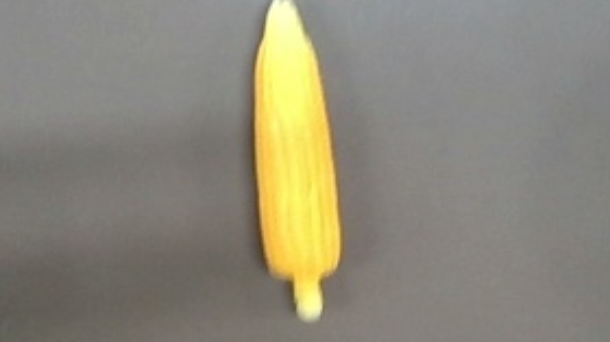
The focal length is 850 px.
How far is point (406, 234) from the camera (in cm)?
56.9
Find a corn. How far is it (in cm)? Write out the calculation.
Pixel: (299, 225)
Edge pixels: (256, 161), (332, 154)
Apparent size = √((332 − 256)² + (161 − 154)²) = 76 px
Real size ≈ 4.8 cm
Distance = focal length × real size / apparent size = 850 × 4.8 / 76 = 53.7 cm
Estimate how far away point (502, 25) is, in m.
0.550
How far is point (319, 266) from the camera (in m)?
0.538
